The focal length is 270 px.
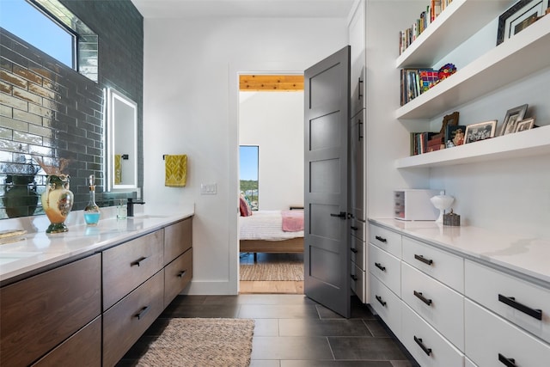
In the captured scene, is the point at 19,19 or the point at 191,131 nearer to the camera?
the point at 19,19

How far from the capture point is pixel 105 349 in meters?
1.33

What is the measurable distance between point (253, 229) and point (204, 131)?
173 centimetres

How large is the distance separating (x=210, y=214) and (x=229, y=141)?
0.81m

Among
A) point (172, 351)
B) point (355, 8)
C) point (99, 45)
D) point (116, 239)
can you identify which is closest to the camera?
point (116, 239)

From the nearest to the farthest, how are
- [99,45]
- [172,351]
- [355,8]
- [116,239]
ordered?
[116,239], [172,351], [99,45], [355,8]

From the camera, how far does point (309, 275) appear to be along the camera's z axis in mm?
2725

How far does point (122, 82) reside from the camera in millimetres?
2486

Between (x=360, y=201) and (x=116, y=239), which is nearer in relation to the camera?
(x=116, y=239)

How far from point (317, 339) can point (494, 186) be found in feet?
5.27

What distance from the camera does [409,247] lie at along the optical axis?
1696mm

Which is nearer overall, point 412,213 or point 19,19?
point 19,19

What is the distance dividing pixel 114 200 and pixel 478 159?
2808mm

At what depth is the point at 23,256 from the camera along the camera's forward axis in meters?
1.00

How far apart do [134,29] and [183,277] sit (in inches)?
98.9

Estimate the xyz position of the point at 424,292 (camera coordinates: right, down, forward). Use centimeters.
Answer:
(85, 62, 152)

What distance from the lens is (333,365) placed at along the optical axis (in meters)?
1.69

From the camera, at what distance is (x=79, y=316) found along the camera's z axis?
3.76ft

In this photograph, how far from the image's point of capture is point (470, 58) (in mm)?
1934

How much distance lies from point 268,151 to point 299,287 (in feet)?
14.1

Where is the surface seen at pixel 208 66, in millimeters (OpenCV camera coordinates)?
(-720, -1263, 2885)

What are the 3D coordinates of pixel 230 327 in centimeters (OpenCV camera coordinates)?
(-36, 116, 215)

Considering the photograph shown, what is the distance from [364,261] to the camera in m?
2.38
